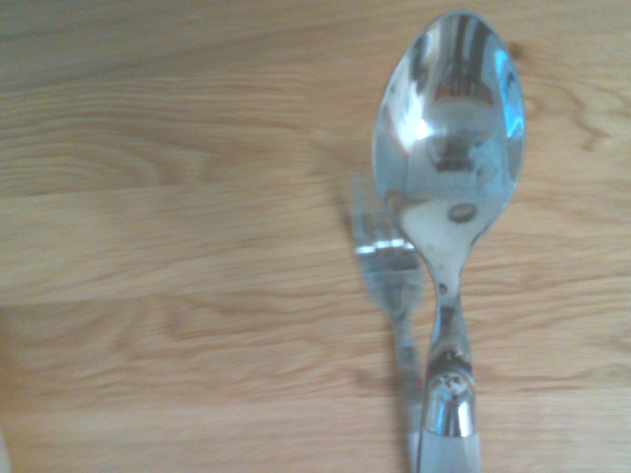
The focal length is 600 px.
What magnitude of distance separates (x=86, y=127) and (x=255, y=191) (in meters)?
0.084

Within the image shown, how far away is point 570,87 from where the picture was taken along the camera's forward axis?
262 mm

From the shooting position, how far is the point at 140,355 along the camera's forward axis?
0.912ft

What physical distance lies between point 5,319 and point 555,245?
0.256 m

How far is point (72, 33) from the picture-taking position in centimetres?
27.6

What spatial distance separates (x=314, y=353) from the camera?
10.81 inches

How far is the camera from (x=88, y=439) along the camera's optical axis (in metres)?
0.282

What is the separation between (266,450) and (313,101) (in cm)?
16.3

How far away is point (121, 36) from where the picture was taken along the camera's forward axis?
27.5 centimetres

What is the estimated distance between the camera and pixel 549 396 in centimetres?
26.7

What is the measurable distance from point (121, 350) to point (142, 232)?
56 millimetres

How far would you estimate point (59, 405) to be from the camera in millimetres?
287

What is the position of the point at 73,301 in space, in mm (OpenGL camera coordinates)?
(-112, -32, -277)

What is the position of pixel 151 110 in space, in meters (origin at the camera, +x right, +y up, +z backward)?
(-0.076, 0.055, -0.276)

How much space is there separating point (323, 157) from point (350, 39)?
0.175 ft

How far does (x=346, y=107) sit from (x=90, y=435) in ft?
0.634

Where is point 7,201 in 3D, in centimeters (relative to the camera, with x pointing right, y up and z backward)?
(-14.5, 1.4, -28.2)

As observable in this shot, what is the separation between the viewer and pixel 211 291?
0.275 meters
